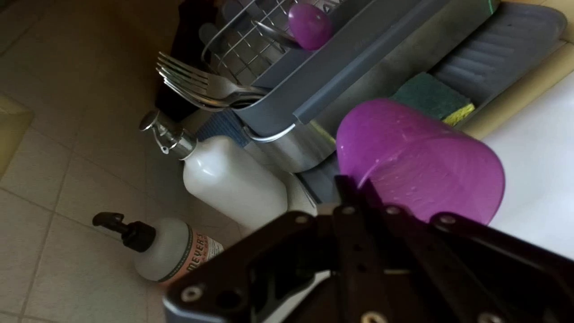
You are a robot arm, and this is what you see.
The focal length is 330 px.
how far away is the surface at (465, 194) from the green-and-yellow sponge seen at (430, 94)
166 mm

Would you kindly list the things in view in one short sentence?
I can see a purple cup, a dish rack with forks, a sponge, a white bottle with a metal cap, a pump soap bottle and part of a black gripper.

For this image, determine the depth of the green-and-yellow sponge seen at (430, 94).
317 mm

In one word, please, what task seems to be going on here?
Tidying

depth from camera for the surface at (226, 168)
351 mm

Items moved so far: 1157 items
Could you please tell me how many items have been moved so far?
So far, 1157 items have been moved.

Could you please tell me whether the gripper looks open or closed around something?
Closed on a cup

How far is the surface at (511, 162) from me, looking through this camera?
375 mm

